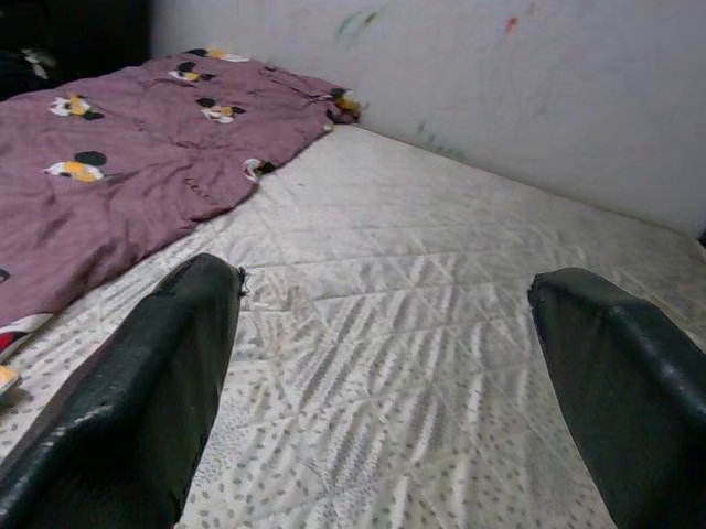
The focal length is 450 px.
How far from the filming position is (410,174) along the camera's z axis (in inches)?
46.29

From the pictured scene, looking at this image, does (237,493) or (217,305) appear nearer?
(217,305)

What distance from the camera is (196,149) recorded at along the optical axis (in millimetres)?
982

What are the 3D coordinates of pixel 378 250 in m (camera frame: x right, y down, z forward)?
(0.052, -0.021, 0.847)

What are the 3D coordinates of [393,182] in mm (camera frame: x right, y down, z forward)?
(104, -197, 1112)

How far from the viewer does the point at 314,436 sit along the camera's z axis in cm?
50.8

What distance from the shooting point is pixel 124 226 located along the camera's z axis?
2.300 ft

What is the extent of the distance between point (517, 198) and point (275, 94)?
2.457 feet

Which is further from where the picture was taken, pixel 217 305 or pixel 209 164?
pixel 209 164

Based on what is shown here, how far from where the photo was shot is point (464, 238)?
961 millimetres

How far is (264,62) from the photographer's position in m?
1.408

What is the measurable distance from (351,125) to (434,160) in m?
0.283

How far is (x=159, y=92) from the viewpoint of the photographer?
3.869 ft

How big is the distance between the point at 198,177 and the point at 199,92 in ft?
1.530

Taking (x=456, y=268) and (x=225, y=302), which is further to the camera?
(x=456, y=268)

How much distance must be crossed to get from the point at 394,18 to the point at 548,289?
4.391 ft

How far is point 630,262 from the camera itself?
1.032 m

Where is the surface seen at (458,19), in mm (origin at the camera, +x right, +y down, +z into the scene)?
(287, -650, 1195)

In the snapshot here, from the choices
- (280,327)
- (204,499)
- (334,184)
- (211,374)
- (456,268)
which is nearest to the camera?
(211,374)

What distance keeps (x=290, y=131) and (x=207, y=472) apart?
909mm

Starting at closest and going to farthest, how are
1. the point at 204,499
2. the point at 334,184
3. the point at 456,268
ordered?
the point at 204,499
the point at 456,268
the point at 334,184

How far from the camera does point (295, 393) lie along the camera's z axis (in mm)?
549

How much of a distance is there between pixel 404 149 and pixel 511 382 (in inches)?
33.13
